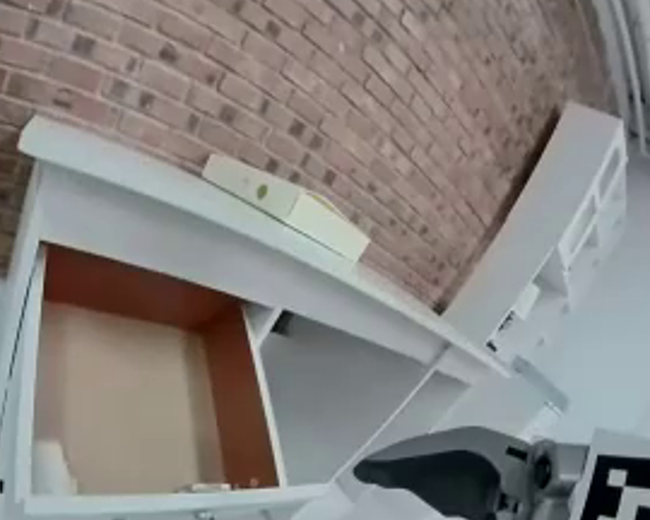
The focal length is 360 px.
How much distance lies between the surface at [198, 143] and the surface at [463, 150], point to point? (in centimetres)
It's about 105.9 centimetres.
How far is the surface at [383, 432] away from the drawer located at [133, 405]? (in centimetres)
About 86.8 centimetres.
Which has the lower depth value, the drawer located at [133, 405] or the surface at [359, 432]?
The drawer located at [133, 405].
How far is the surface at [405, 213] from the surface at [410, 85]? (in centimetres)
About 44.1 centimetres, straight-line.
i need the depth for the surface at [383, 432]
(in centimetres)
Somewhere near 106.4 centimetres.
